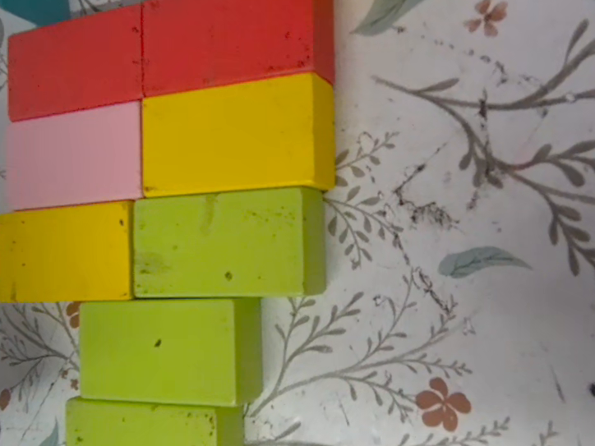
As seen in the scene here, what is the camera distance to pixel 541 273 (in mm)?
140

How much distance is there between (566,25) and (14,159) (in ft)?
0.612

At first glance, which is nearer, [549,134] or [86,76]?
[549,134]

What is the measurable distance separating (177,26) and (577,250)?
134 mm

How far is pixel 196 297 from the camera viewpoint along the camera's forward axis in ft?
0.579

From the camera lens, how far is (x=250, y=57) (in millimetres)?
168

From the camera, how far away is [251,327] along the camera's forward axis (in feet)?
0.569

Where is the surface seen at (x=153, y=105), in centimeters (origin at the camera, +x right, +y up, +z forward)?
(-4.4, 3.4, 18.4)

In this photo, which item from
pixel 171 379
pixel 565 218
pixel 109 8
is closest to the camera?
pixel 565 218

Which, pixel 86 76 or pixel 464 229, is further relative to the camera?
pixel 86 76

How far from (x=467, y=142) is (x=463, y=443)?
0.079 meters

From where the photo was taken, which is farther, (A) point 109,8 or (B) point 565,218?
(A) point 109,8

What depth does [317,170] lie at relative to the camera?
15.8 centimetres

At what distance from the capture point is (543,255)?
14.0cm

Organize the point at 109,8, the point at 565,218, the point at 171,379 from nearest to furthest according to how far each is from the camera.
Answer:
the point at 565,218 → the point at 171,379 → the point at 109,8

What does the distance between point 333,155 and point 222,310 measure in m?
0.055

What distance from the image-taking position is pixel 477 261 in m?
0.148

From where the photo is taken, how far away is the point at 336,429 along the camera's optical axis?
165 millimetres

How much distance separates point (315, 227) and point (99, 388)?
8.9 centimetres

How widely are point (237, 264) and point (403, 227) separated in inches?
1.98

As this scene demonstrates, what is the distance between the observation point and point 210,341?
170 mm

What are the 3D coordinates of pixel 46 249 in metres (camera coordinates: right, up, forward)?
(-0.085, -0.009, 0.202)

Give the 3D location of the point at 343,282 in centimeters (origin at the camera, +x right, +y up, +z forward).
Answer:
(1.5, -1.7, 16.7)
